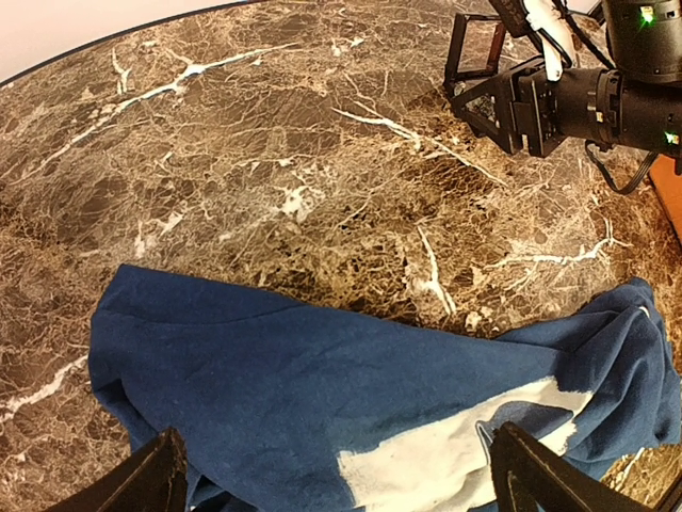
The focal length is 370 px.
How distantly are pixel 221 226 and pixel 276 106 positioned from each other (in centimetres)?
11.5

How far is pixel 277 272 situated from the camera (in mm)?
248

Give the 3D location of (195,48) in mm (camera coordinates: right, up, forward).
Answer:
(-129, 197, 291)

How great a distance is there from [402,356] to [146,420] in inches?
5.85

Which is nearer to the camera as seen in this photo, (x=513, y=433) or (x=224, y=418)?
(x=513, y=433)

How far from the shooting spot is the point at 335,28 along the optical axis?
326 mm

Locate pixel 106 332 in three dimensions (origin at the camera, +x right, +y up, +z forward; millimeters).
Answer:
(-133, -44, 184)

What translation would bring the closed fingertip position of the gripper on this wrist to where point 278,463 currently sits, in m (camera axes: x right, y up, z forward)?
(-0.029, -0.048, 0.068)

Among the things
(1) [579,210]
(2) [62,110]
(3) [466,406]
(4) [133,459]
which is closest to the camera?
(4) [133,459]

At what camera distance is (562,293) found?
0.936 ft

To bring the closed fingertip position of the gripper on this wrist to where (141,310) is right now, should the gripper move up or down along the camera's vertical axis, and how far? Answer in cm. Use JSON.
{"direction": "up", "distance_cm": 2.2}

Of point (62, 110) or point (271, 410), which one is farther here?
point (62, 110)

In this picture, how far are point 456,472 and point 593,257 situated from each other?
0.845 ft

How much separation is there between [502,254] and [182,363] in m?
0.253

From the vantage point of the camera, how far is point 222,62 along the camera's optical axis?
290 millimetres

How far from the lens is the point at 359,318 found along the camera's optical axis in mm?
213

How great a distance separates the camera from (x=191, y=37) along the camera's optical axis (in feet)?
0.964

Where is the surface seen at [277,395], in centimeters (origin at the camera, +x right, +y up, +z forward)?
(-2.8, -7.0, 17.7)

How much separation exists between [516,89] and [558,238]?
15.2 cm

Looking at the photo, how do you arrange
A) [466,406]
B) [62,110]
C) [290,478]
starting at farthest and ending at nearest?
[62,110] → [466,406] → [290,478]

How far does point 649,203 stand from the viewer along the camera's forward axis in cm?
35.5

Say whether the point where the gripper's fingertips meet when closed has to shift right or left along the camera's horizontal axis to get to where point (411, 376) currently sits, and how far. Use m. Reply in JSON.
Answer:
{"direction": "right", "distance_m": 0.046}

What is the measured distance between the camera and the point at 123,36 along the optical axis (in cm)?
28.3

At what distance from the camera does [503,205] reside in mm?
298

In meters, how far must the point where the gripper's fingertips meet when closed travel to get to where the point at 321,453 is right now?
0.095

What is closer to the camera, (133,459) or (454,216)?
(133,459)

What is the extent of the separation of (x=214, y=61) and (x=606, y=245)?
434 millimetres
